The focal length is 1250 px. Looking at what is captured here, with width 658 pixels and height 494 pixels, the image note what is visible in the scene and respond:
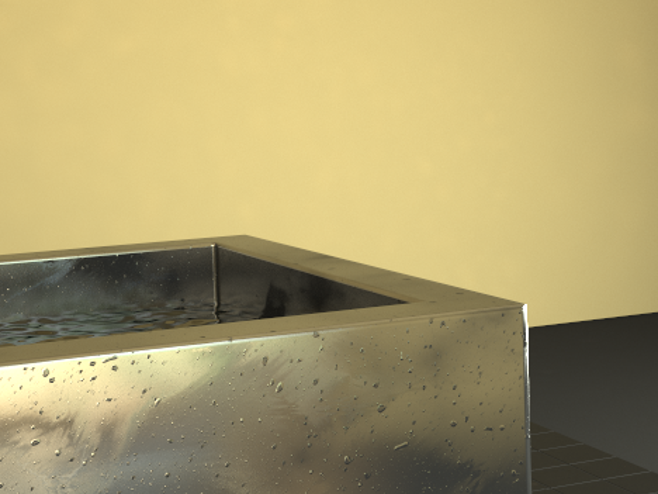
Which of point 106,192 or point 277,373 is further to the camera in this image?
point 106,192

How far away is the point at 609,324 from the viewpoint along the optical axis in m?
5.47

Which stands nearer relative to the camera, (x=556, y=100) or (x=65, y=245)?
(x=65, y=245)

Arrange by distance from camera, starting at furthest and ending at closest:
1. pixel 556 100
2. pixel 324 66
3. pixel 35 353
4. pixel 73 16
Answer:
pixel 556 100 > pixel 324 66 > pixel 73 16 > pixel 35 353

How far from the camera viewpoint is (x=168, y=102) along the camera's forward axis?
4.76 m

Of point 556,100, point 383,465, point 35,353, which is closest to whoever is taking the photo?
point 35,353

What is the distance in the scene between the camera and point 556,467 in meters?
3.40

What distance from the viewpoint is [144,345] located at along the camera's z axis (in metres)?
1.35

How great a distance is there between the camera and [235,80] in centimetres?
486

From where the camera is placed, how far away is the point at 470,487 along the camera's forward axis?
4.97 ft

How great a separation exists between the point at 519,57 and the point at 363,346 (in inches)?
160

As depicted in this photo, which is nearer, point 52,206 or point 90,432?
point 90,432

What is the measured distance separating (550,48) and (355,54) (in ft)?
2.99

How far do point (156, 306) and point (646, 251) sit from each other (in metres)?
3.75

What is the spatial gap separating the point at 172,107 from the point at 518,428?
3.43 m

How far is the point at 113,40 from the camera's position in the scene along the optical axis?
15.3 ft

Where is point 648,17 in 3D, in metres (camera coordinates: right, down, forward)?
(1.41, -1.01, 5.56)

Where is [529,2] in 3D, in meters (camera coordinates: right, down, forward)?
(0.85, -1.04, 5.33)

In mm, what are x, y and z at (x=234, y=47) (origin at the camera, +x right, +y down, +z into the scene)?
(-371, -779, 4846)

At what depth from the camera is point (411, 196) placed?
5.20 metres

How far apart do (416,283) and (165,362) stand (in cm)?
49

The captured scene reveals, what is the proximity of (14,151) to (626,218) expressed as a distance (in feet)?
8.87

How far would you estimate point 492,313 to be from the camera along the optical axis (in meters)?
1.51
